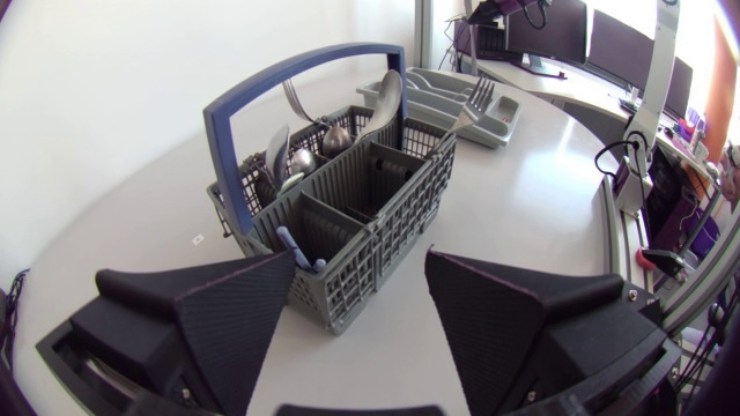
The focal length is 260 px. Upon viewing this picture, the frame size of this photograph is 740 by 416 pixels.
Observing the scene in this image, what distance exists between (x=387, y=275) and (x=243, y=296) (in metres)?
0.212

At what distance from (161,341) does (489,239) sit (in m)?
0.336

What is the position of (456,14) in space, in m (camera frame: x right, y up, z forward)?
(0.721, 1.295, 1.542)

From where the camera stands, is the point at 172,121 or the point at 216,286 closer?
the point at 216,286

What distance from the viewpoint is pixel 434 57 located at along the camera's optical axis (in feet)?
4.677

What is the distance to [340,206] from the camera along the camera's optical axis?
265 mm

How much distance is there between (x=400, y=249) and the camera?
0.798 ft

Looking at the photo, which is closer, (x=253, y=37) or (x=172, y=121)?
(x=172, y=121)

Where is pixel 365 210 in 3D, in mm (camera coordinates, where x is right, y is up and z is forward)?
(8, -26, 304)

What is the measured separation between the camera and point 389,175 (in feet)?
0.903

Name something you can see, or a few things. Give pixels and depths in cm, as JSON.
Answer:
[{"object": "basket", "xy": [360, 197], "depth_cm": 28.8}]

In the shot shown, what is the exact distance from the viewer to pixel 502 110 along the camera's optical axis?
1.961ft

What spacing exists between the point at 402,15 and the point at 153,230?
133.5cm

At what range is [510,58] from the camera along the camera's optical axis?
47.06 inches

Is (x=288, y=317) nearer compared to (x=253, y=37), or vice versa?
(x=288, y=317)

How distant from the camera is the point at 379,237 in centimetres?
19.2

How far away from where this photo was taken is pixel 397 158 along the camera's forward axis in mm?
265

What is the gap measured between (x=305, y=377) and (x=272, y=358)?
3.8 cm
